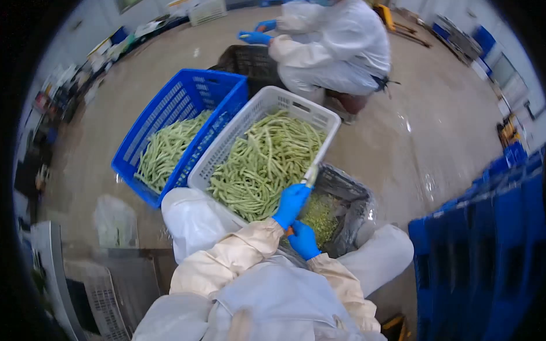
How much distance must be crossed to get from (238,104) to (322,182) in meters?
0.511

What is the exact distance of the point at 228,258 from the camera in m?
0.323

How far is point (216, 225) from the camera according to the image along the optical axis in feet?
1.546

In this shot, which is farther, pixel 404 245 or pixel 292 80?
pixel 292 80

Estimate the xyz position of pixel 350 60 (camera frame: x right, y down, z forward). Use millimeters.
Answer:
(302, -455, 577)

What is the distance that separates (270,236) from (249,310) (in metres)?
0.203

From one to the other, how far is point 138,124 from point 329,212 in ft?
3.406

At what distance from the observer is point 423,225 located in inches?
23.11

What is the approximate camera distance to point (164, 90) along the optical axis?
2.425 ft

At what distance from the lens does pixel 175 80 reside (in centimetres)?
75.6

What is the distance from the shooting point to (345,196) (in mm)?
748

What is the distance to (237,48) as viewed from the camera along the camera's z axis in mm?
960

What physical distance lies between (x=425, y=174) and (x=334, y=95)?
2.310 feet

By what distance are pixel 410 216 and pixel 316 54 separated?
0.912 metres

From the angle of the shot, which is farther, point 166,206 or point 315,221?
point 315,221

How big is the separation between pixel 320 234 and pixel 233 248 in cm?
50.7

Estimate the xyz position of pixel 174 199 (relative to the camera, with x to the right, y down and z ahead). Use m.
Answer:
(-0.288, 0.080, 0.458)

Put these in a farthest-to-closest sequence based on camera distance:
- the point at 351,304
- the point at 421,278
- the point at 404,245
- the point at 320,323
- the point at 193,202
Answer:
the point at 421,278
the point at 193,202
the point at 404,245
the point at 351,304
the point at 320,323

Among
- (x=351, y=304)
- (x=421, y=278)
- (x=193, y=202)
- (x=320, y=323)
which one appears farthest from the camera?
(x=421, y=278)

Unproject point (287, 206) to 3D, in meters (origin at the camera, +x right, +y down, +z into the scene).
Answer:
(0.034, 0.088, 0.428)

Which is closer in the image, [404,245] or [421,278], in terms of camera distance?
[404,245]

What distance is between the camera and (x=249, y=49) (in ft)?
3.033

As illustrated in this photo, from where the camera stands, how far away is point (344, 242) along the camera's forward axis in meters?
0.587
